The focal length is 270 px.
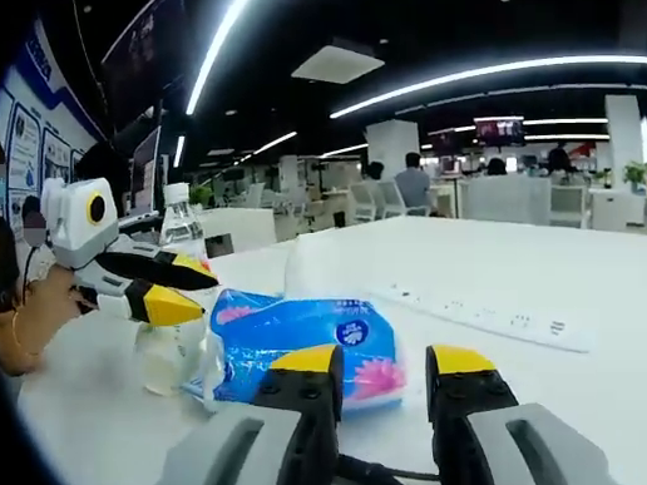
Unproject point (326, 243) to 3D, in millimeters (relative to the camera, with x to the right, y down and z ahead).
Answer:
(9, 4, 739)

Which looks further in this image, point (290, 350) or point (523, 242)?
point (523, 242)

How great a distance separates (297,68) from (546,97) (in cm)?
446.7

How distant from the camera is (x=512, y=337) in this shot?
203mm

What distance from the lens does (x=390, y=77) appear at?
3.71 metres

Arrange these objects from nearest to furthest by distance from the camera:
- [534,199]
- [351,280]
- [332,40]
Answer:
[351,280] → [534,199] → [332,40]

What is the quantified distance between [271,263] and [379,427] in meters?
0.48

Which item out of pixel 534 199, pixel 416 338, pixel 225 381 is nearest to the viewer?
pixel 225 381

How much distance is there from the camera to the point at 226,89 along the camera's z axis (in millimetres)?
3656

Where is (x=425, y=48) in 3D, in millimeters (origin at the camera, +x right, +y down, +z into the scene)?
(1263, -2697, 2757)

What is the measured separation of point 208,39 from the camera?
2.15 m

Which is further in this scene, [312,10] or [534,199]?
[312,10]

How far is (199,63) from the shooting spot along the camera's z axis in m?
2.60

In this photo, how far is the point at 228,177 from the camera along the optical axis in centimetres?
513.9

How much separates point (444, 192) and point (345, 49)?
91.93 inches

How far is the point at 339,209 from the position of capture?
489.1 cm

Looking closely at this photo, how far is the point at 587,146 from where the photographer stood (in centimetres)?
298.4

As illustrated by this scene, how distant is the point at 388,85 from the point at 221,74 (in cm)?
280.2

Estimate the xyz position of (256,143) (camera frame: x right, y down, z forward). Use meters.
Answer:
(-1.416, -1.937, 4.995)

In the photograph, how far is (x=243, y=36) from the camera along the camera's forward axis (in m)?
2.38

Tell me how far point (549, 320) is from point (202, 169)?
5765mm

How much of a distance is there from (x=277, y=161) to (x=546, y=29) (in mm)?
5165
